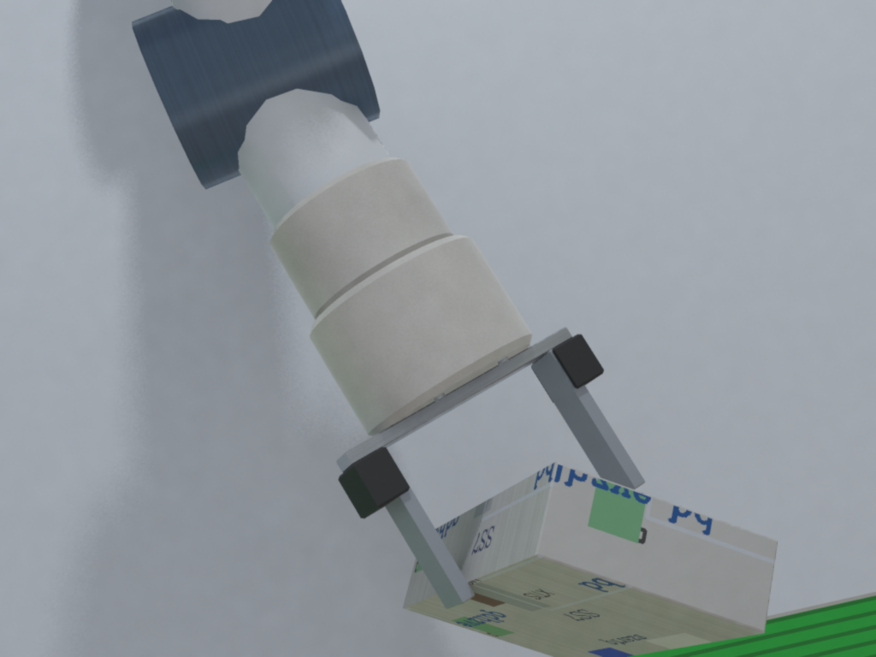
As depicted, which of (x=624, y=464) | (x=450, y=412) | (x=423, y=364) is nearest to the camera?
(x=423, y=364)

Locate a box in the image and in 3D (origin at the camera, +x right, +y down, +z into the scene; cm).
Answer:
(600, 570), at (5.8, 8.6, 44.0)

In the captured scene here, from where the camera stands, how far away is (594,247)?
0.698 m

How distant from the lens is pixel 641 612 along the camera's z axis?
472mm

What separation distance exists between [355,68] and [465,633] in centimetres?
30.3

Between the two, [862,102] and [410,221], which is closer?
[410,221]

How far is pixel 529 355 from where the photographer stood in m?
0.545

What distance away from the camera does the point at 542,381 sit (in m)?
0.563

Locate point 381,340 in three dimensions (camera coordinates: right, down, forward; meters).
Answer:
(-0.023, 0.005, 0.503)

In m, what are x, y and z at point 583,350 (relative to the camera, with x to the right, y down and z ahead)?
(0.065, 0.010, 0.548)

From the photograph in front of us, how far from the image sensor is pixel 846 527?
663mm

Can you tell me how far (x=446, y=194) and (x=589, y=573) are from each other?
0.317 meters

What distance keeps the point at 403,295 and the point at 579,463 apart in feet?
0.694

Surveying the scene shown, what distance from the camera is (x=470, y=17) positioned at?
0.729 metres

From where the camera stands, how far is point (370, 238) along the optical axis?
511 millimetres

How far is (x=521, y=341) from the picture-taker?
20.43 inches

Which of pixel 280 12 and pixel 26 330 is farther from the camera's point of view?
pixel 26 330

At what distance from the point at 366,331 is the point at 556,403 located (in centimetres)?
10.6
